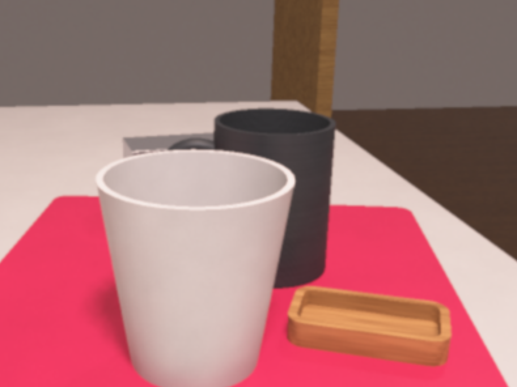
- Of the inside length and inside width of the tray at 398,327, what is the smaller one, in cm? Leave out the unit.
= 3
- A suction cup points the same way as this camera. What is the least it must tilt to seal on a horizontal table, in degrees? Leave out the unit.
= 71
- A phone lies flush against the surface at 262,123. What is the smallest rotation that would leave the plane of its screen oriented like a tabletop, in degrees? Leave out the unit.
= 90
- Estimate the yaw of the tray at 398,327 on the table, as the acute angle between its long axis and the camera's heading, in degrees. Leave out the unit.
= 79
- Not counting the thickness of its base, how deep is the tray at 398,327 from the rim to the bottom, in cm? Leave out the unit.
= 1
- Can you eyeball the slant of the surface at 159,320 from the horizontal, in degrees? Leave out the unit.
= 82
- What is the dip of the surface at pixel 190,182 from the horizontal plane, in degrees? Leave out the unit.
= 81
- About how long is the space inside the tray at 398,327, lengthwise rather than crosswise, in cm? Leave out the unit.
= 7
